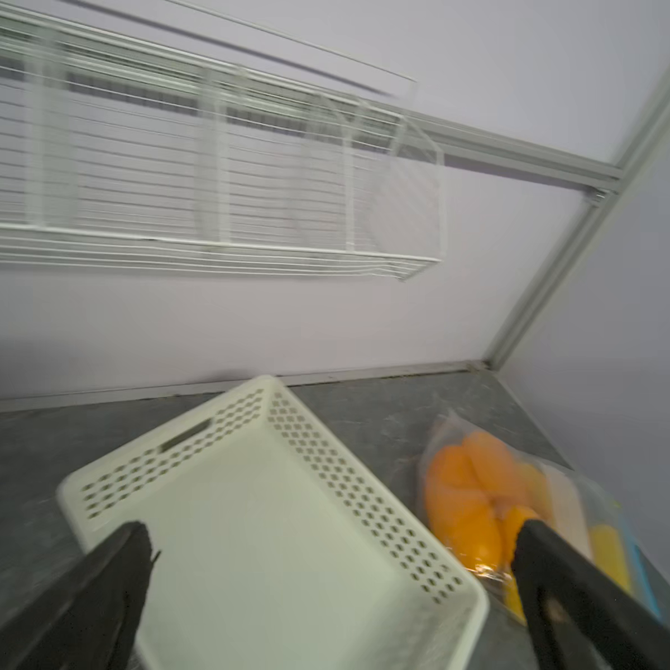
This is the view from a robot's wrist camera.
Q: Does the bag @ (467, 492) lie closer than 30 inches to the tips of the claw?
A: Yes
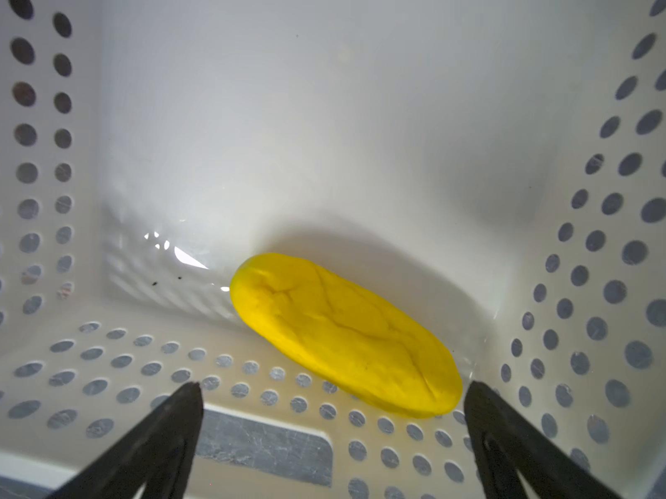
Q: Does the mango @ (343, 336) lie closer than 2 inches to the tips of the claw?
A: Yes
